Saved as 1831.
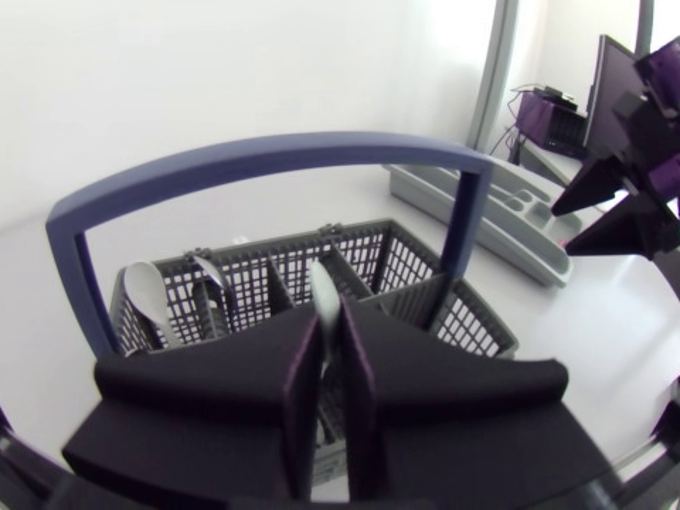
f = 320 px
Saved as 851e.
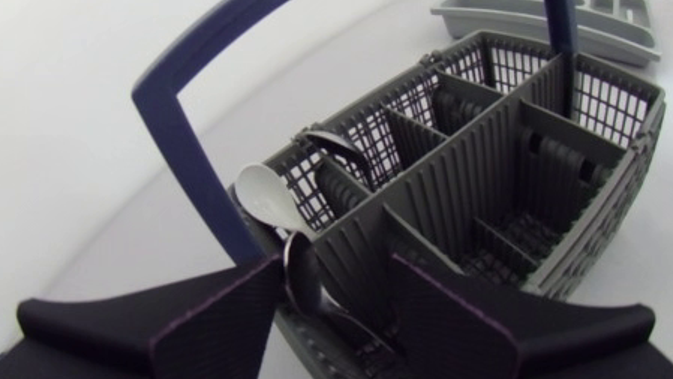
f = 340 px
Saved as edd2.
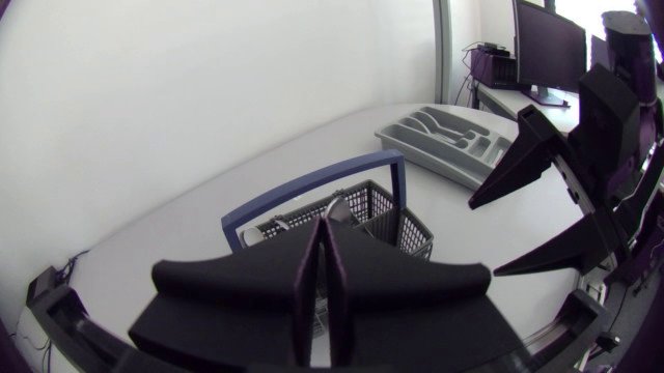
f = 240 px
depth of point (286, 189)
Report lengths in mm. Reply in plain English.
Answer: In this image, the depth of point (286, 189) is roughly 218 millimeters.
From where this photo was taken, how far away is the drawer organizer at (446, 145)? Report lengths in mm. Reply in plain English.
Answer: The range from the camera to the drawer organizer at (446, 145) is 543 millimeters.
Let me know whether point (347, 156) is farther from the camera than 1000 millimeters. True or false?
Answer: False
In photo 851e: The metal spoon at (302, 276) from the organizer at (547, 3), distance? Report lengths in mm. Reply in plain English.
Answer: Between the metal spoon at (302, 276) and the organizer at (547, 3), the distance is 201 millimeters.
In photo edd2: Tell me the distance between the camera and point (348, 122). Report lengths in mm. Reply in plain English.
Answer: The depth of point (348, 122) is 841 millimeters.
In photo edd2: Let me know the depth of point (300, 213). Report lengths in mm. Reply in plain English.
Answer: The distance from the camera to point (300, 213) comes out to 340 millimeters.
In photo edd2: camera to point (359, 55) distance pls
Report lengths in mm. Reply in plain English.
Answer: The camera sees point (359, 55) at a depth of 846 millimeters.
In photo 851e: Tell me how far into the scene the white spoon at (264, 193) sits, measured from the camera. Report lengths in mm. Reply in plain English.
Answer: The depth of the white spoon at (264, 193) is 182 millimeters.
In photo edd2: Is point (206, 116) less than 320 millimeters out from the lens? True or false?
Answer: False
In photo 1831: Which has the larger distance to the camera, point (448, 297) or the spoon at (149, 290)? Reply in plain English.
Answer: Out of point (448, 297) and the spoon at (149, 290), the one further from the camera is point (448, 297).
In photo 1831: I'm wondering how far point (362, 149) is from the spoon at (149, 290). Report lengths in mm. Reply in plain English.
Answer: The distance of the spoon at (149, 290) from point (362, 149) is about 158 millimeters.
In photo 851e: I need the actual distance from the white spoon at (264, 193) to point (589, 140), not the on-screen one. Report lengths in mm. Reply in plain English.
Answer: The 3D distance between the white spoon at (264, 193) and point (589, 140) comes to 175 millimeters.
